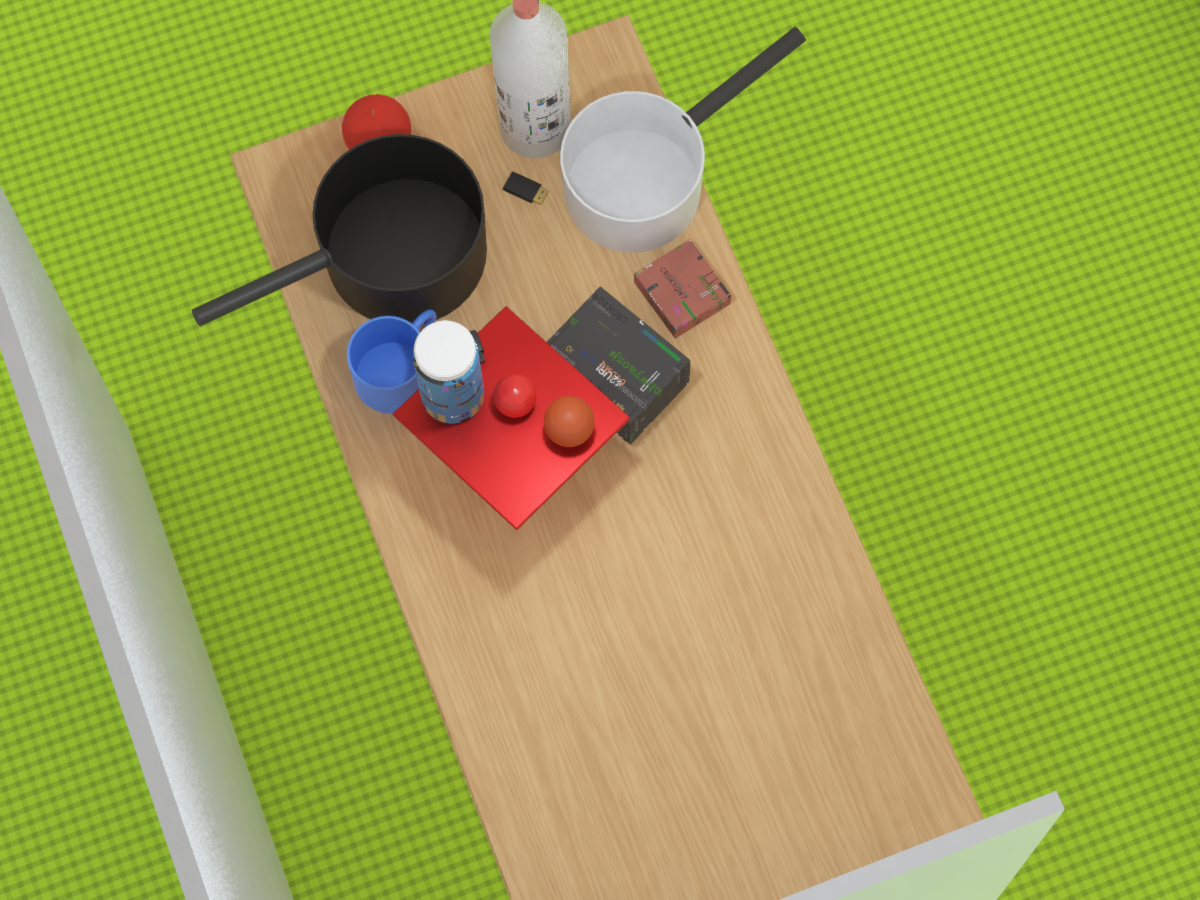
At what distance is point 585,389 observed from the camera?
299.2 cm

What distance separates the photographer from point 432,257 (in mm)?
3182

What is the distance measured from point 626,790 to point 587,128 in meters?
0.800

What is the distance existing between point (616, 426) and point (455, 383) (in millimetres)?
214

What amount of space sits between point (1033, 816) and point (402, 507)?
85.9 cm

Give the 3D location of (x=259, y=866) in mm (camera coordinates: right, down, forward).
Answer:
(-416, 509, 3239)

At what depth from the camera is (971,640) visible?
3.791 metres

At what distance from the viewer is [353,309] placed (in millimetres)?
3165

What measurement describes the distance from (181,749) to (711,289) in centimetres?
85.8

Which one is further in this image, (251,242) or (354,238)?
(251,242)

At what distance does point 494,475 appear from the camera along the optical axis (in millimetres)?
2959

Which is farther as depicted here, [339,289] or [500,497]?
[339,289]

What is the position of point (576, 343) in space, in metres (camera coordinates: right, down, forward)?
(-0.027, -0.123, 3.068)

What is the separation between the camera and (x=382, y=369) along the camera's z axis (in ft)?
10.285

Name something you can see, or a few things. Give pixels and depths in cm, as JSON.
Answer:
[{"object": "jar", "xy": [448, 372], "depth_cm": 284.5}, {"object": "bottle", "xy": [531, 77], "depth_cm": 302.9}]

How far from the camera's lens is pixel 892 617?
303.1 centimetres

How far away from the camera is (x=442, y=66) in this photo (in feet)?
13.469
